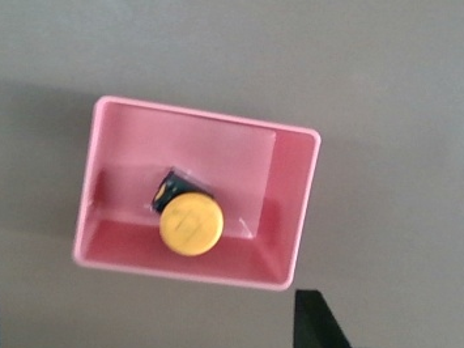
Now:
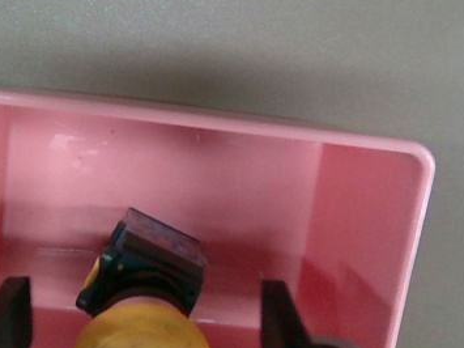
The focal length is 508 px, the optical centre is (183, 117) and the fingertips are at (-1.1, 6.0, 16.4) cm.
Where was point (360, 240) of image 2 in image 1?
[289, 182]
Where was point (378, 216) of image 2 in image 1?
[296, 168]
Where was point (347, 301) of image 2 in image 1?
[282, 215]
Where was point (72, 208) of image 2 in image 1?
[142, 167]
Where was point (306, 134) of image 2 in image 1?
[265, 123]
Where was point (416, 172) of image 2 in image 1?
[312, 143]
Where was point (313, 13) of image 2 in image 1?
[273, 67]
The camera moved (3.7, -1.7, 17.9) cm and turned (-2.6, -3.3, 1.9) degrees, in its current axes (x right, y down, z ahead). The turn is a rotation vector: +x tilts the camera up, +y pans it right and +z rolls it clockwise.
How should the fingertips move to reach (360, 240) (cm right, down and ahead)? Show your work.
In image 1: (289, 182)
Lens distortion: small
Without the rotation = (289, 182) rotated by (2.6, 3.3, -1.9) degrees = (321, 155)
Parallax in y = 155 - 240 = -85 px
Pixels from centre = 155 - 117 = 38 px
Depth = (focal length * move down - pixels from centre * move ahead) / parallax = (508 * (-1.7) - 38 * 17.9) / (-85) = (-863.6 - 680.2) / (-85) = -1543.8 / (-85) = 18.2 cm
Right of the camera = (x - centre x) * depth / focal length = (360 - 183) * 18.2 / 508 = 6.3 cm
Down from the camera = (y - centre y) * depth / focal length = (240 - 117) * 18.2 / 508 = 4.4 cm
From the fingertips = (right, down, depth) - fingertips = (6.3, 4.4, 18.2) - (-1.1, 6.0, 16.4) = (7.4, -1.6, 1.8) cm
Between the fingers? no
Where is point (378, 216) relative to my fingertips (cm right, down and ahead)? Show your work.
In image 1: (296, 168)
Lens distortion: small
Without the rotation = (296, 168) rotated by (2.6, 3.3, -1.9) degrees = (328, 141)
Parallax in y = 141 - 216 = -75 px
Pixels from centre = 141 - 117 = 24 px
Depth = (focal length * move down - pixels from centre * move ahead) / parallax = (508 * (-1.7) - 24 * 17.9) / (-75) = (-863.6 - 429.6) / (-75) = -1293.2 / (-75) = 17.2 cm
Right of the camera = (x - centre x) * depth / focal length = (378 - 183) * 17.2 / 508 = 6.6 cm
Down from the camera = (y - centre y) * depth / focal length = (216 - 117) * 17.2 / 508 = 3.4 cm
From the fingertips = (right, down, depth) - fingertips = (6.6, 3.4, 17.2) - (-1.1, 6.0, 16.4) = (7.7, -2.6, 0.8) cm
Between the fingers? no
